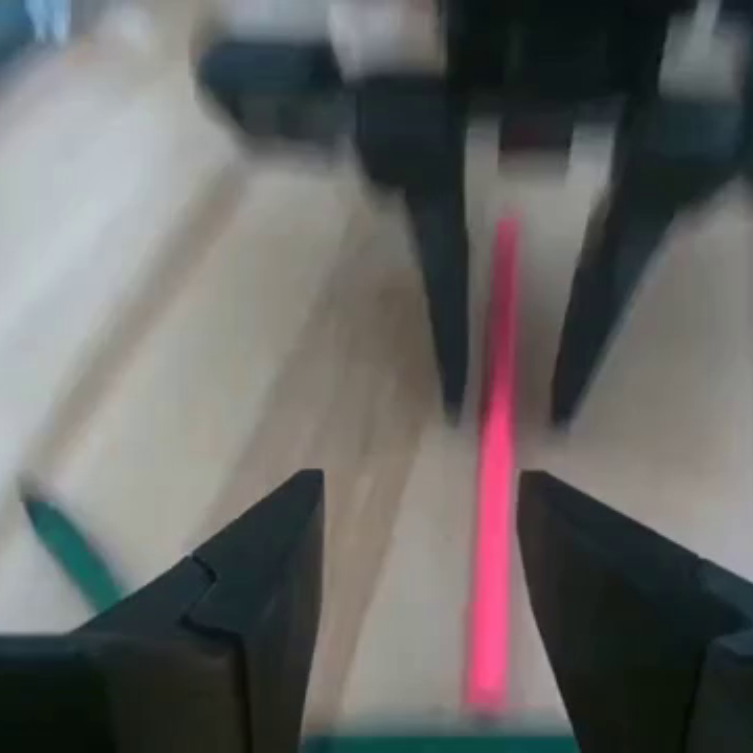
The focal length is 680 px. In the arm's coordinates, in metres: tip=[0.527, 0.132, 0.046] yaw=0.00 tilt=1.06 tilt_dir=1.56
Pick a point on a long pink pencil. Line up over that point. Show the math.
Long pink pencil: at (488, 651)
Spot straight below the gripper: (400, 628)
Offset right in the image ≈ 0.019 m
Offset up in the image ≈ -0.005 m
Image right, in the arm's axes = (cos(yaw), sin(yaw)) = (cos(0.00), sin(0.00)) = (1.000, 0.000)
Image up, in the arm's axes = (-sin(yaw), cos(yaw)) = (0.000, 1.000)
Move = offset right × image right + offset up × image up = 0.019 × (1.000, 0.000) + (-0.005) × (0.000, 1.000) = (0.019, -0.005) m
Goal = tip + move = (0.527, 0.132) + (0.019, -0.005) = (0.546, 0.127) m
Length of the move = √(0.019² + (-0.005)²) = 0.01965 m
Already lined up (within 0.02 m)? 0.01965 < 0.02, so yes
